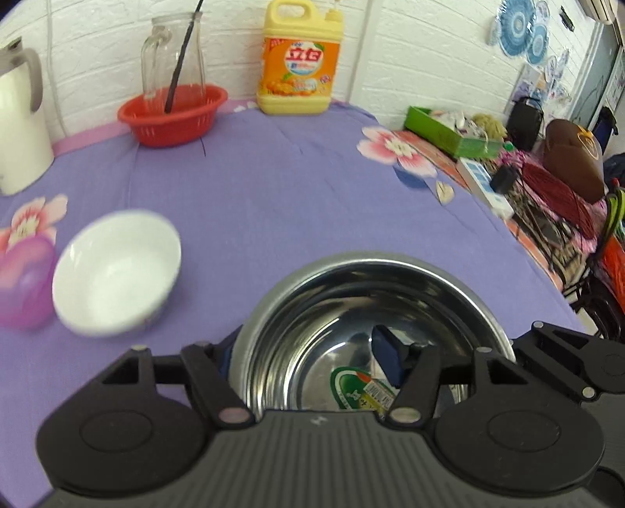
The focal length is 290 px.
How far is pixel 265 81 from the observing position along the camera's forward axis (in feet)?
1.473

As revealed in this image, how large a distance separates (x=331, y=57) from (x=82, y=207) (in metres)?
0.475

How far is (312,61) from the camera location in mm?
435

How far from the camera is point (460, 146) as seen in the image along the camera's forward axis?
0.672m

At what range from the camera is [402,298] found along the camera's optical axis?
6.24 inches

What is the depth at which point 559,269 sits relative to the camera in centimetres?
49.2

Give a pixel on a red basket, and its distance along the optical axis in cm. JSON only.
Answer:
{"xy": [174, 117], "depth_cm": 32.6}

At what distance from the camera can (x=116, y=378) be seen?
7.0 cm

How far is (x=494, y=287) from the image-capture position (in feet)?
0.962

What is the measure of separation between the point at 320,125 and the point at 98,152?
0.401 metres

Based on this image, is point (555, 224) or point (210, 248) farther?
point (555, 224)

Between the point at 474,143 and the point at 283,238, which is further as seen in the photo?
the point at 474,143

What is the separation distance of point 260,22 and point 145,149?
0.335m

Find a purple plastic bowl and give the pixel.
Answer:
[23, 285]

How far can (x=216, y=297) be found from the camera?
0.765ft

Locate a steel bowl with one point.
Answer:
(351, 305)

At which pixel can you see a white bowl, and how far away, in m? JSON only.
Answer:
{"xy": [116, 269], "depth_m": 0.209}

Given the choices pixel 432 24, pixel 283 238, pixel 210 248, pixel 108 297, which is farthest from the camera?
pixel 432 24

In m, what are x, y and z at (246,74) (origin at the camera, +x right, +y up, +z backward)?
(-0.157, 0.382, -0.499)

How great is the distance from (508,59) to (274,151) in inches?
41.96

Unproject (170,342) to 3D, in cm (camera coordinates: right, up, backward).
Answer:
(-11.8, -6.4, -19.8)

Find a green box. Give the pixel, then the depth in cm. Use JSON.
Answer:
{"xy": [449, 132], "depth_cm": 68.2}

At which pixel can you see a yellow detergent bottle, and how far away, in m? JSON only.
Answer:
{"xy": [298, 66], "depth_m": 0.436}
